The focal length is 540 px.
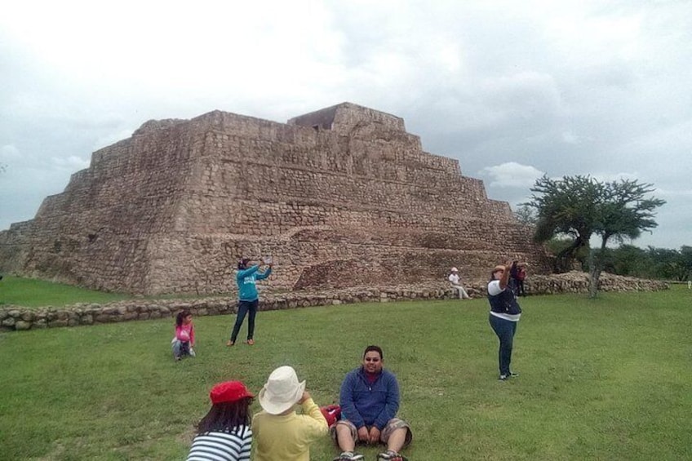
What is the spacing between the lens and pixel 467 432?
516cm

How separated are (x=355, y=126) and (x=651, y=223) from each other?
1234 centimetres

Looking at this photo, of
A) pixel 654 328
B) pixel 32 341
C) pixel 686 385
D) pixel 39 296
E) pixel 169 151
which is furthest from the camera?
pixel 169 151

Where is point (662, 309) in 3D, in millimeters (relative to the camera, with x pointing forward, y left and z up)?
(15469, -9052, -2266)

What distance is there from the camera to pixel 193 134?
1825 centimetres

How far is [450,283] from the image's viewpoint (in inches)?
688

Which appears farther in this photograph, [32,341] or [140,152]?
[140,152]

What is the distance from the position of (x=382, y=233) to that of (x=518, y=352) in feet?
40.8

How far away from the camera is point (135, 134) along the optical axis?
71.1ft

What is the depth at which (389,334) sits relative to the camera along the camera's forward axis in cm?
1013

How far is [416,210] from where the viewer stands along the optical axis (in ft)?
77.0

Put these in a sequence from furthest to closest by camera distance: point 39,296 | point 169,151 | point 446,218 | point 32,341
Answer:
point 446,218 → point 169,151 → point 39,296 → point 32,341

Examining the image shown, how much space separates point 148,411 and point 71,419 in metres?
0.75

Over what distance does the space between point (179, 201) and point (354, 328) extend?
8.05 m

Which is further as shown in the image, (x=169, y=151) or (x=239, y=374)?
(x=169, y=151)

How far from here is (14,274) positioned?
71.5 ft

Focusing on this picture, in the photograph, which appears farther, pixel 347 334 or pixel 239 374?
pixel 347 334

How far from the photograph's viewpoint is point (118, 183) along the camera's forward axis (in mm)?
20359

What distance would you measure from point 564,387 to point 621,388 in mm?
655

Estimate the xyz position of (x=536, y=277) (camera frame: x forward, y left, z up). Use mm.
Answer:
(20297, -7157, -1747)

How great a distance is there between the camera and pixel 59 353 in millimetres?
8312

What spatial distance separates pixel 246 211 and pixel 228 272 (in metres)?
2.47

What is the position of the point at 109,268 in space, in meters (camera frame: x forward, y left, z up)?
(16.56, 7.24, -1.15)
